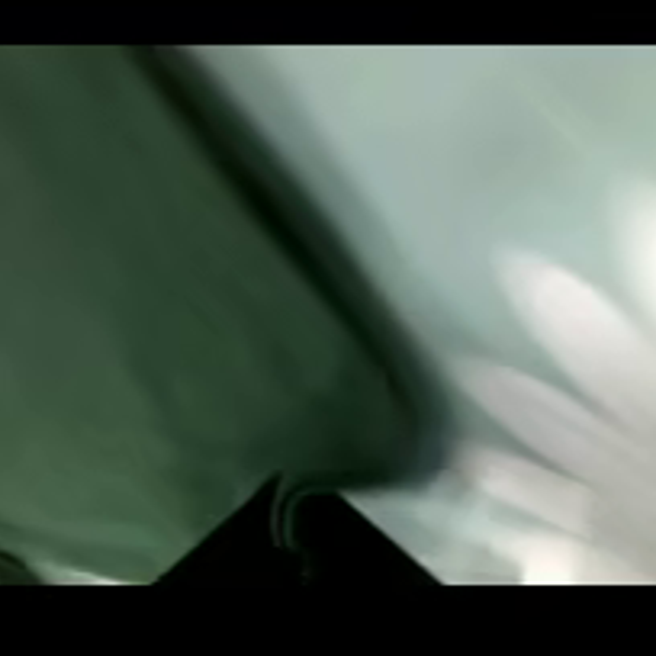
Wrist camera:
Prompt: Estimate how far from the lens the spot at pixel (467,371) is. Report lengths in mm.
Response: 136 millimetres.

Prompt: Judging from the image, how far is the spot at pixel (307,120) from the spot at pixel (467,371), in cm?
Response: 5.3 centimetres.

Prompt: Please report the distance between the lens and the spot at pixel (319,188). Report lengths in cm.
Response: 12.7 centimetres.

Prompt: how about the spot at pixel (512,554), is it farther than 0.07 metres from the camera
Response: Yep.

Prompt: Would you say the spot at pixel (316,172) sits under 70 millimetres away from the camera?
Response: Nope.

